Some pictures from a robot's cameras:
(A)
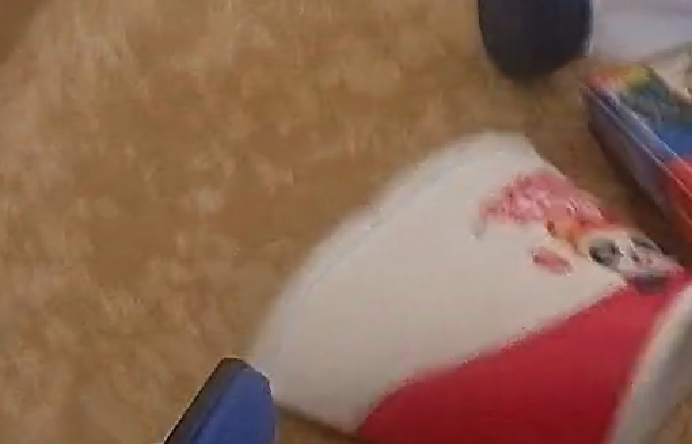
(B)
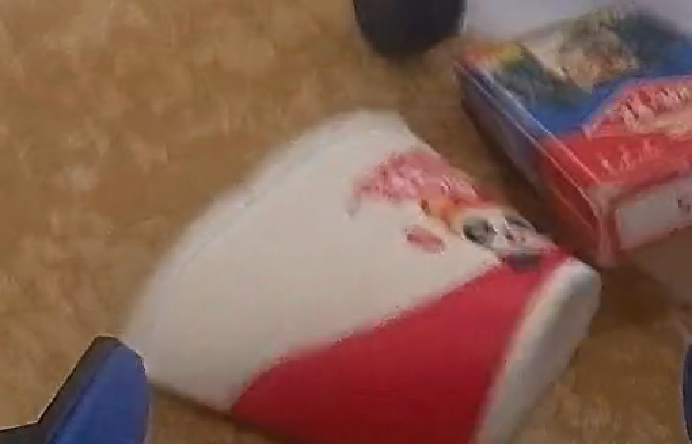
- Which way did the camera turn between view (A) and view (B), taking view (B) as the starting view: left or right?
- left
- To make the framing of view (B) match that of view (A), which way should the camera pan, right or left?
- left
